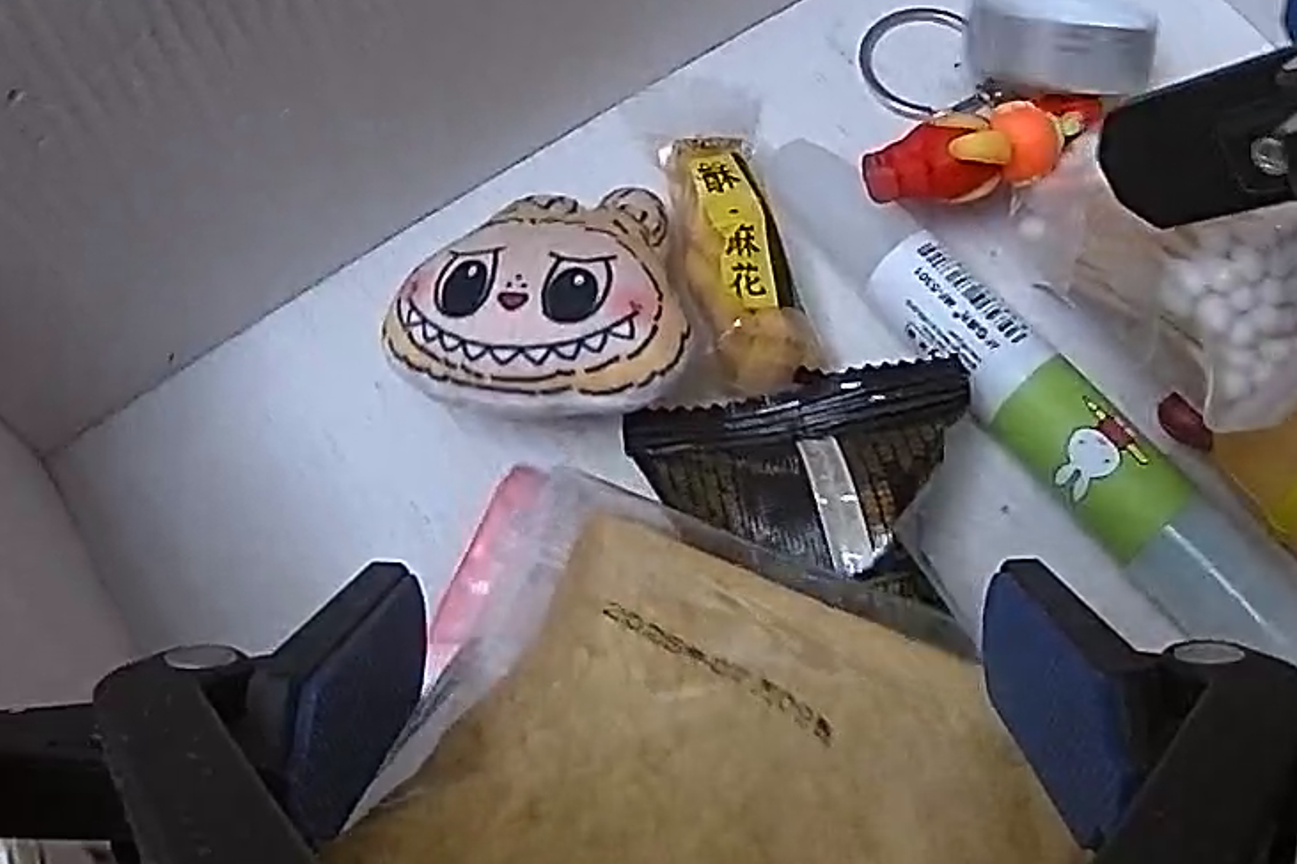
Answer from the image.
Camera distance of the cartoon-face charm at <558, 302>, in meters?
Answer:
0.213
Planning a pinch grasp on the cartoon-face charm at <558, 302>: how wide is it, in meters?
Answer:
0.049
